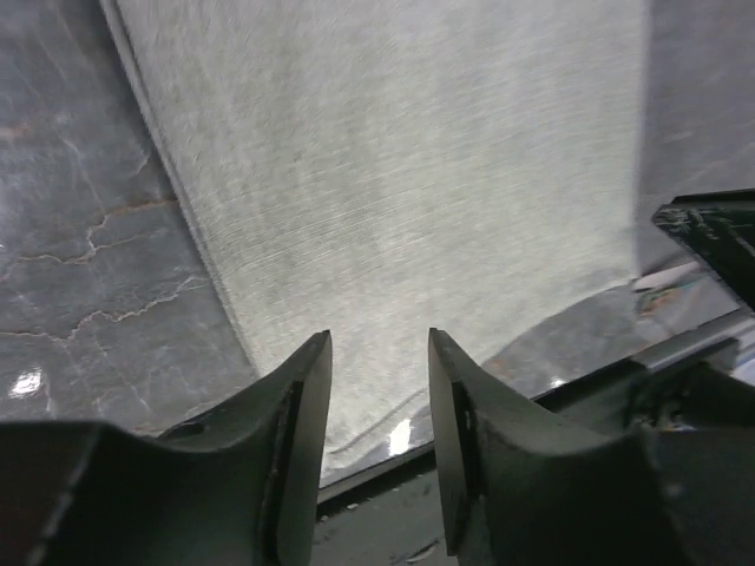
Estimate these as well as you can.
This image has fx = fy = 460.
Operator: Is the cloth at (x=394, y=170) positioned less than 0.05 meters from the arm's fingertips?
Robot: no
